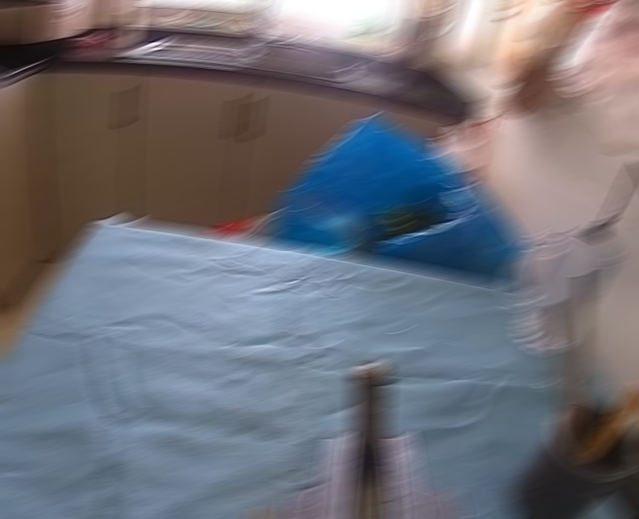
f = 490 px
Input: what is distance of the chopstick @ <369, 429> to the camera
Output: The z-distance from the camera to the chopstick @ <369, 429> is 11.3 cm.
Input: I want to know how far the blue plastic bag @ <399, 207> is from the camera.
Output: The distance from the camera to the blue plastic bag @ <399, 207> is 94.8 cm.
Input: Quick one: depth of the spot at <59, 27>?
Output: Seen from the camera, the spot at <59, 27> lies at a depth of 129.0 cm.
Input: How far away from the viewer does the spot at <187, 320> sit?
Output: The spot at <187, 320> has a depth from the camera of 50.6 cm.
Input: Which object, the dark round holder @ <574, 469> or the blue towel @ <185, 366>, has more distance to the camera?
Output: Between the dark round holder @ <574, 469> and the blue towel @ <185, 366>, the greater distance from the camera belongs to the blue towel.
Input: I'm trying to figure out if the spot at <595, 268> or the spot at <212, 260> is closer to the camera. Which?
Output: In this photo, of the spot at <595, 268> and the spot at <212, 260>, the one closer to the camera is the spot at <595, 268>.
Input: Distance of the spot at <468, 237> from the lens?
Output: The z-distance from the camera to the spot at <468, 237> is 75.5 cm.
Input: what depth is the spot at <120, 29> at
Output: Measured from the camera, the spot at <120, 29> is 167.3 cm away.
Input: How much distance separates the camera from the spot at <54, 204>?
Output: The estimated depth of the spot at <54, 204> from the camera is 161.3 cm.
